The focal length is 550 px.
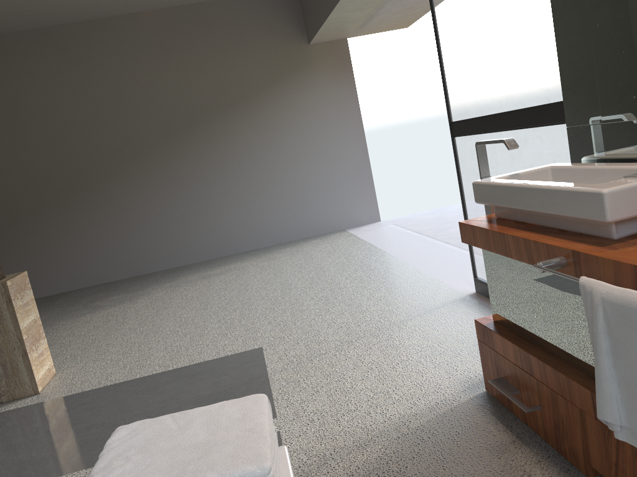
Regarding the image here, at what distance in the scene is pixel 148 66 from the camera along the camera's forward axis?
6436 millimetres

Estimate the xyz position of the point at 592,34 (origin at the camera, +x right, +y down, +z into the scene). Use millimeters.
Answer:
(909, -660, 1831)

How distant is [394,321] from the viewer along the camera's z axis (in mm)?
3278

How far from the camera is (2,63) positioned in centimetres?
617

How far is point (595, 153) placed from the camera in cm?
197

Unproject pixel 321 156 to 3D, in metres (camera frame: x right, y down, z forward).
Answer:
(0.04, -0.95, 6.90)

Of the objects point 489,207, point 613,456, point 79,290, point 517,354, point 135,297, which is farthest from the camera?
point 79,290

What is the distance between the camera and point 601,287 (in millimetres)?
1222

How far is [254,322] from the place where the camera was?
3.83 meters

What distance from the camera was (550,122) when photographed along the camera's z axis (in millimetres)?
2335

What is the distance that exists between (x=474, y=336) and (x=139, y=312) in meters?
3.08

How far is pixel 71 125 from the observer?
6369 millimetres

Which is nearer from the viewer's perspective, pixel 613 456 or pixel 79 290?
pixel 613 456

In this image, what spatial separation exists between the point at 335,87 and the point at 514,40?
2668mm

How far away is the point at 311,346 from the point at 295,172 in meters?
4.00

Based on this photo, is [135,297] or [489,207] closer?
[489,207]

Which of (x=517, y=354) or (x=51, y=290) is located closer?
(x=517, y=354)

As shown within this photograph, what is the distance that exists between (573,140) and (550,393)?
95 centimetres

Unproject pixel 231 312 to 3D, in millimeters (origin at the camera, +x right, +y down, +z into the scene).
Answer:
(-662, 604, 4207)

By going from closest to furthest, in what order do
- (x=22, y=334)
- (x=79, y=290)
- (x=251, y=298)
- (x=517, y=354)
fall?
1. (x=517, y=354)
2. (x=22, y=334)
3. (x=251, y=298)
4. (x=79, y=290)

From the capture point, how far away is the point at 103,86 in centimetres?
638

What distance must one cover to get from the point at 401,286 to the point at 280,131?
342cm

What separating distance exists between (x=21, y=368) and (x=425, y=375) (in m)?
2.34
